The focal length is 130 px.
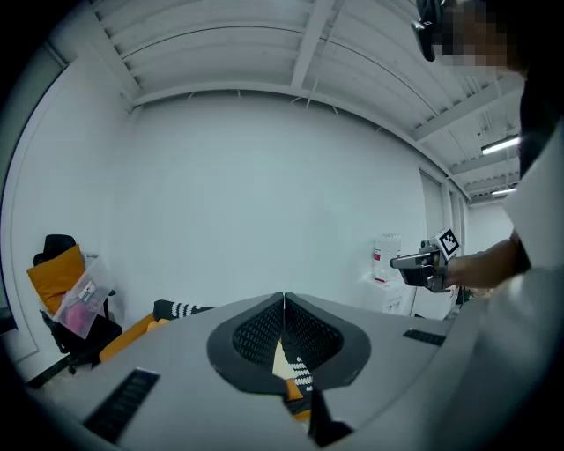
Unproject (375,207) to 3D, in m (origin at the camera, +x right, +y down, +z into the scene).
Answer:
(1.024, -0.209, 1.277)

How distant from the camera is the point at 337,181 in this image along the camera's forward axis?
1215 millimetres

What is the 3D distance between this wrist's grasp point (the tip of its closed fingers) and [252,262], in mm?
972

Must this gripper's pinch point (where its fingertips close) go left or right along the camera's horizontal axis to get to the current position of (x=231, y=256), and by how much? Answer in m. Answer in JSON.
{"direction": "left", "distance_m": 0.410}

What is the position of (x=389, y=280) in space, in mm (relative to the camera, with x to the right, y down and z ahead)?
(1001, 509, 1001)

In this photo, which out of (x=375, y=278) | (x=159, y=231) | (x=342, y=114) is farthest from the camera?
(x=342, y=114)

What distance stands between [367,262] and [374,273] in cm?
13.4

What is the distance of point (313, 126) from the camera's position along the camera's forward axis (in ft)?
4.039

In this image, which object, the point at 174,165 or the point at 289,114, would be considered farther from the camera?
the point at 289,114

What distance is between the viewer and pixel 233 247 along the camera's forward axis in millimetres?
1007

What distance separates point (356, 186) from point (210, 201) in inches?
55.12

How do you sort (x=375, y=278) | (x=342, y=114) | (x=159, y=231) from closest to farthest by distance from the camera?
(x=159, y=231) < (x=375, y=278) < (x=342, y=114)

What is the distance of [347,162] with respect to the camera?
126.1cm

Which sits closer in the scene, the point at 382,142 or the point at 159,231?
the point at 159,231

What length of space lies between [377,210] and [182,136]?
7.132 feet

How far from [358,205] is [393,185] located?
737mm

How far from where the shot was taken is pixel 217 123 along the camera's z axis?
1056 mm

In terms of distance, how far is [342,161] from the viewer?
4.096 ft

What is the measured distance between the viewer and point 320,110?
1.277m

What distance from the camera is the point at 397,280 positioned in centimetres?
97.2

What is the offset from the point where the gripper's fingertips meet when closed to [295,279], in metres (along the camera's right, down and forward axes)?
(0.103, 0.394, 0.958)

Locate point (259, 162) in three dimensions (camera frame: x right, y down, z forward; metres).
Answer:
(-0.201, -0.565, 1.097)

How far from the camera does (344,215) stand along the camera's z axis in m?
1.194

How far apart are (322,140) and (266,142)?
59.9 cm

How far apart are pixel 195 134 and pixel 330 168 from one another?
1389mm

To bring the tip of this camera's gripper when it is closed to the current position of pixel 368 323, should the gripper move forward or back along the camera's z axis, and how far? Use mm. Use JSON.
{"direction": "back", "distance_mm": 57}

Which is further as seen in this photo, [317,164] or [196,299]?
[317,164]
